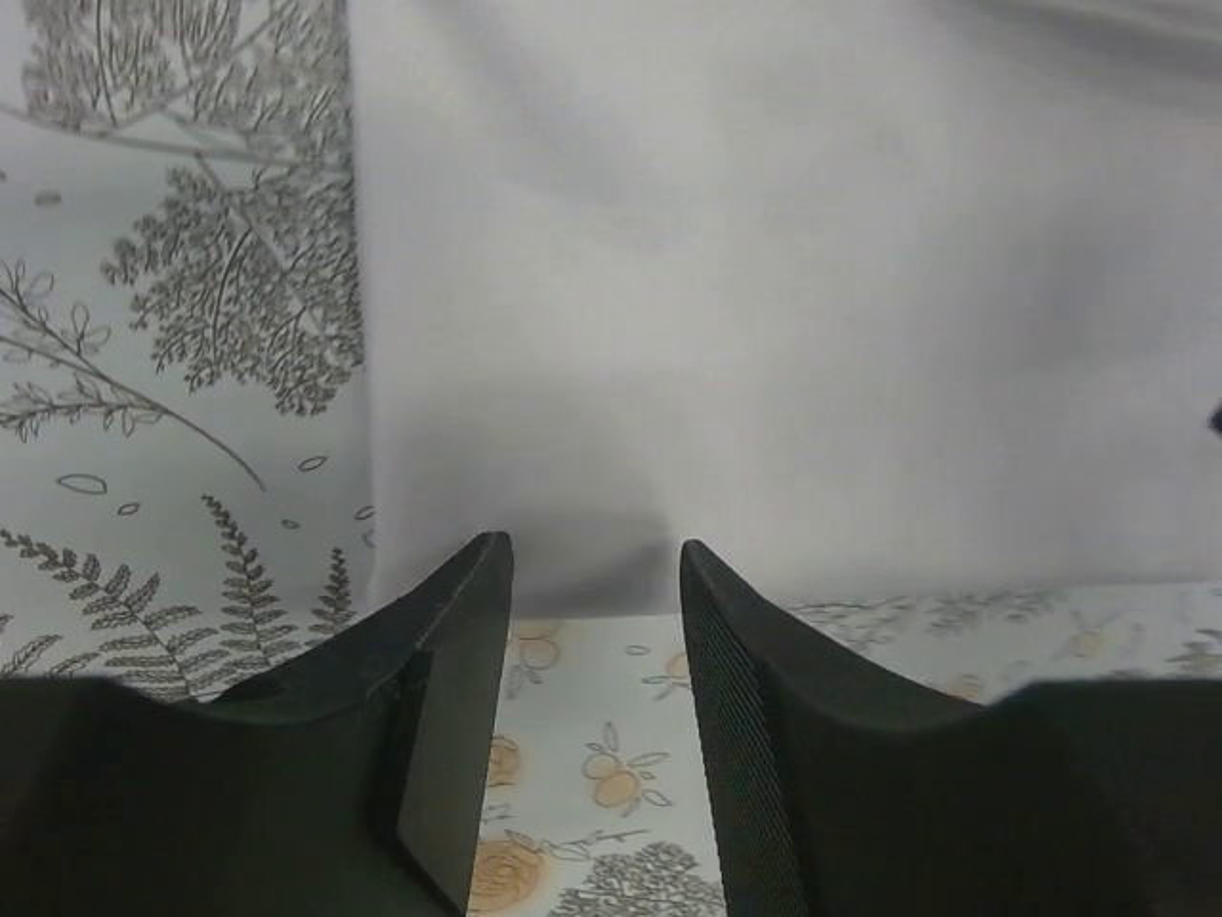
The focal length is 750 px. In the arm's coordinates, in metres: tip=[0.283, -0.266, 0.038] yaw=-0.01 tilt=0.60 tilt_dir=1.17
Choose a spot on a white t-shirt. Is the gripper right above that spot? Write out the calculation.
White t-shirt: pixel (833, 291)
Spot straight below the gripper: (566, 516)
Offset right in the picture ≈ 0.065 m
Offset up in the picture ≈ 0.048 m
Picture right, in the arm's axes = (cos(yaw), sin(yaw)) = (cos(-0.01), sin(-0.01)) = (1.000, -0.010)
Picture up, in the arm's axes = (-sin(yaw), cos(yaw)) = (0.010, 1.000)
Move = offset right × picture right + offset up × picture up = 0.065 × (1.000, -0.010) + 0.048 × (0.010, 1.000) = (0.065, 0.047) m
Target = tip + move = (0.283, -0.266) + (0.065, 0.047) = (0.348, -0.219) m
Distance to move = √(0.065² + 0.047²) = 0.080 m
Lined up (within 0.02 m)? 0.080 ≥ 0.02, so no
